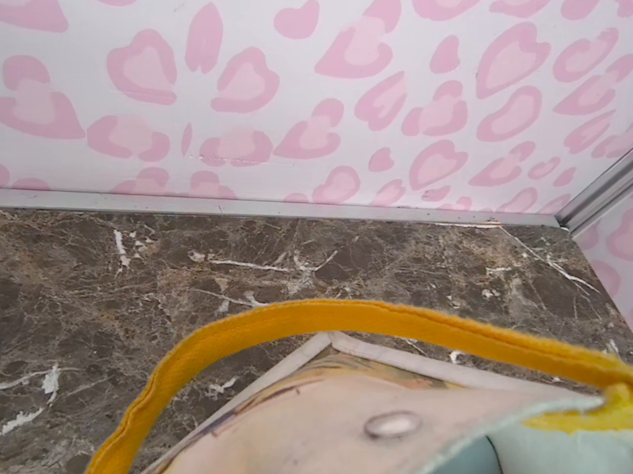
closest between the spot at (x=313, y=292) and the spot at (x=121, y=399) ... the spot at (x=121, y=399)
est. distance the spot at (x=296, y=247) to the spot at (x=135, y=296) ... 177 millimetres
the spot at (x=91, y=91) z distance from camera ... 374 millimetres
the spot at (x=91, y=426) distance to camera ... 311 millimetres
depth order the spot at (x=137, y=283) vs the spot at (x=296, y=247) - farther ... the spot at (x=296, y=247)
